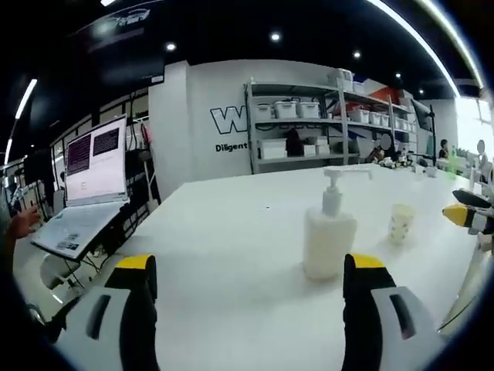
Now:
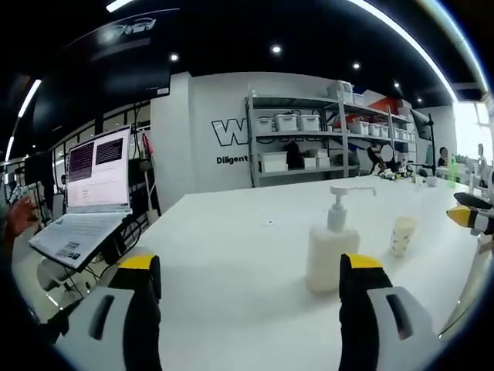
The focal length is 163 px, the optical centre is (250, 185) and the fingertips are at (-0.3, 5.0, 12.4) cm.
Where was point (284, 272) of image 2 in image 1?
[281, 258]
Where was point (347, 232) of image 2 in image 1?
[343, 217]
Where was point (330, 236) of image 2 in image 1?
[326, 221]
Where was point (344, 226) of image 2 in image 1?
[340, 209]
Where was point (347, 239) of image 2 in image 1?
[344, 225]
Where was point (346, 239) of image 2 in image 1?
[342, 225]
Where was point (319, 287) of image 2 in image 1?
[316, 275]
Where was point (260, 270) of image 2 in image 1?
[257, 257]
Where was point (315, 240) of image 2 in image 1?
[310, 225]
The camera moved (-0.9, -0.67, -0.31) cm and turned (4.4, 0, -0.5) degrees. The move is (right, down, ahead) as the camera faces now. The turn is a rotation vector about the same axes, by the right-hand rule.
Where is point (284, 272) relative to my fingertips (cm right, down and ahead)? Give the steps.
Match in image 1: (281, 258)
Lens distortion: too large to triangulate
Depth ≈ 30.4 cm
Right of the camera ≈ 7.1 cm
Down from the camera ≈ 18.4 cm
From the fingertips = (right, down, depth) − fingertips = (7.1, 18.4, 30.4) − (-0.3, 5.0, 12.4) = (7.4, 13.4, 18.0) cm
Between the fingers? no
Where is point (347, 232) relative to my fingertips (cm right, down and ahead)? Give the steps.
Match in image 1: (343, 217)
Lens distortion: too large to triangulate
Depth ≈ 21.3 cm
Right of the camera ≈ 15.0 cm
Down from the camera ≈ 7.4 cm
From the fingertips = (right, down, depth) − fingertips = (15.0, 7.4, 21.3) − (-0.3, 5.0, 12.4) = (15.3, 2.4, 8.9) cm
Between the fingers? no
